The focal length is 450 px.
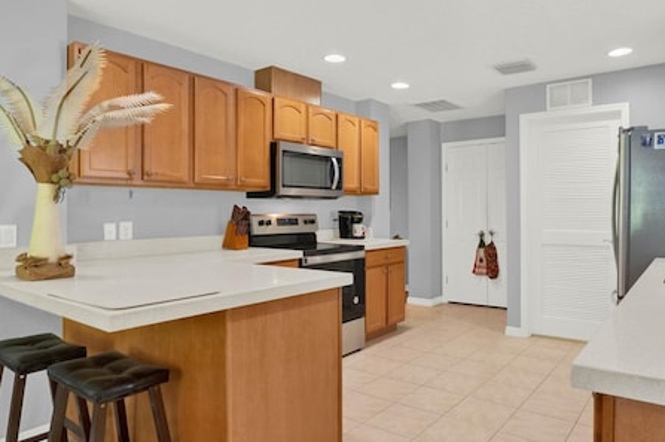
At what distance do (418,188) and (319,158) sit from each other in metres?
2.30

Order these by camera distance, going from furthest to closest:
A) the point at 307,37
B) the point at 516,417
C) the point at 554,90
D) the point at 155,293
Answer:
the point at 554,90 → the point at 307,37 → the point at 516,417 → the point at 155,293

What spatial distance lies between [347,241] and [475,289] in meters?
2.18

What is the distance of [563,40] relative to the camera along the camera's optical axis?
3.10m

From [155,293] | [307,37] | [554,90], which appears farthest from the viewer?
[554,90]

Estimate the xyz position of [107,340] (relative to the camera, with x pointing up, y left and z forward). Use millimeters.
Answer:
(-585, 1084, 2361)

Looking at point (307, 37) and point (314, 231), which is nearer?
point (307, 37)

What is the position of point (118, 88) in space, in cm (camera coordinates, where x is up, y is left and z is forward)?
(81, 128, 293)

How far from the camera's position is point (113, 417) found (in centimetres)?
229

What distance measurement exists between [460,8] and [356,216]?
2469 millimetres

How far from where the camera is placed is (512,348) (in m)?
3.89

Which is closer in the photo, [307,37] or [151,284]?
[151,284]

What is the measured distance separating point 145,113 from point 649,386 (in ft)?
9.25

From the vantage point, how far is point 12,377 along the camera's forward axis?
106 inches

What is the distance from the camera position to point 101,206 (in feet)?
10.5

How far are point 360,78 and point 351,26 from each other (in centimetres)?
117

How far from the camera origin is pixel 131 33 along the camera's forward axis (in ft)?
10.9

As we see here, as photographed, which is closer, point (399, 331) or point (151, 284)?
point (151, 284)

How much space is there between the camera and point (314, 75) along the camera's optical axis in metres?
4.14

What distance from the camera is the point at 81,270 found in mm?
2512

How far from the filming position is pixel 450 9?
2720 mm

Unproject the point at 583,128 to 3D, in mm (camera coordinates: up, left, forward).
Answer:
(870, -2371, 3964)

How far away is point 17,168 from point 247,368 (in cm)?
187
